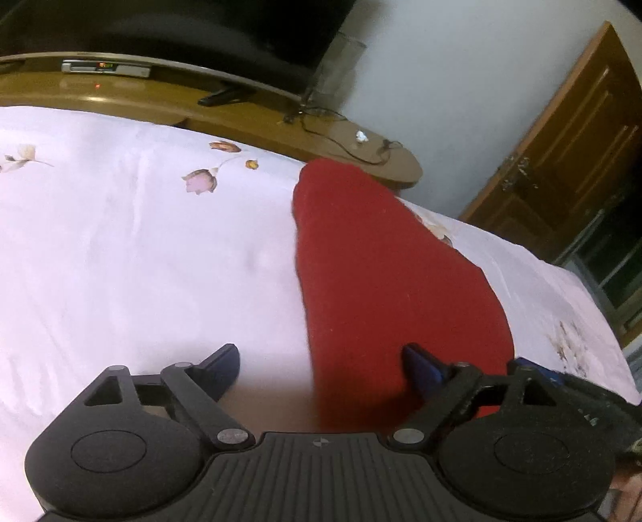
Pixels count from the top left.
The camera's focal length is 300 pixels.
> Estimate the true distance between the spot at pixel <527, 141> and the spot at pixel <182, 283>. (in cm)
140.3
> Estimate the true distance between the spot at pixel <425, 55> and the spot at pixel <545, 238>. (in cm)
119.7
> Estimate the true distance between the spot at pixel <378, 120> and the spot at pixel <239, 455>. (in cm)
111.6
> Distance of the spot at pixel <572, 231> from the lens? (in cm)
131.6
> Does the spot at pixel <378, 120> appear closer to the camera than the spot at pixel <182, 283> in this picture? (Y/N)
N
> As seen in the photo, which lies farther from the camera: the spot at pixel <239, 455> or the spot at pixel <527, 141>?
spot at pixel <527, 141>
